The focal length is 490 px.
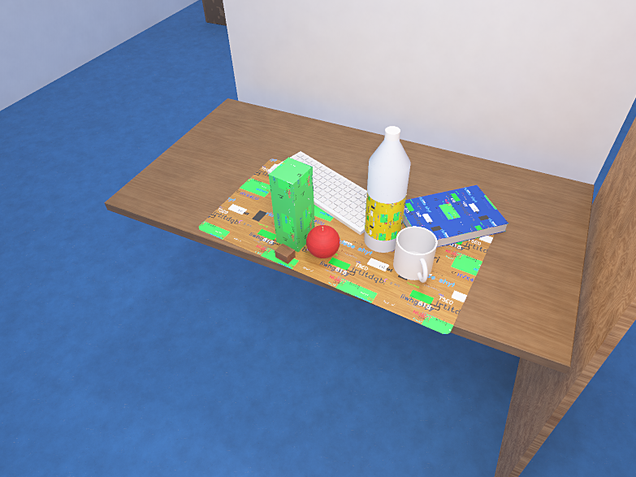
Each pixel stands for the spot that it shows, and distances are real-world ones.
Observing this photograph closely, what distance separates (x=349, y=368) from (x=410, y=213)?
32.41 inches

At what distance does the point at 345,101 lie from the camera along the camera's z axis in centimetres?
158.9

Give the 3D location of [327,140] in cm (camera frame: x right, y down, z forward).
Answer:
(3.0, -30.5, 150.8)

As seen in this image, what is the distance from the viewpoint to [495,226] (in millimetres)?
1180

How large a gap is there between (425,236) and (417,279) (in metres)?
0.10

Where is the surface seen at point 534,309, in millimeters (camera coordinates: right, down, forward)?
(463, 151, 1038)

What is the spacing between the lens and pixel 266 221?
1.25 metres

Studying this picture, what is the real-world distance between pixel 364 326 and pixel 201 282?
0.74 meters

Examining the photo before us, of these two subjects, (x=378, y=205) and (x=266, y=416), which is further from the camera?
(x=266, y=416)

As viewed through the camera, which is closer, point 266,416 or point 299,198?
point 299,198

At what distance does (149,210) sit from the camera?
4.250 ft

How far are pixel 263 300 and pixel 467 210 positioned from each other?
1084 mm

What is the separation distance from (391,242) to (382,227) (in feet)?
0.20

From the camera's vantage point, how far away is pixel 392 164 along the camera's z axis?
3.262 ft

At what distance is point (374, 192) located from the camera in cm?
105.1

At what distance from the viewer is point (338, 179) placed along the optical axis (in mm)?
1341

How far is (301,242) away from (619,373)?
138.6 centimetres

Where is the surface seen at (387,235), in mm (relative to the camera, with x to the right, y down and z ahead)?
(160, -8, 1124)

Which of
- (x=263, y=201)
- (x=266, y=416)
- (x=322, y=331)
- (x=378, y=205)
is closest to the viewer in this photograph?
(x=378, y=205)

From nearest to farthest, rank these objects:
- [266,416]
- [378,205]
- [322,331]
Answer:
[378,205] < [266,416] < [322,331]

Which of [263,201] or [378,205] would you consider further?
[263,201]

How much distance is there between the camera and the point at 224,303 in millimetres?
2051

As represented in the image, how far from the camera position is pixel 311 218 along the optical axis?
1161 millimetres
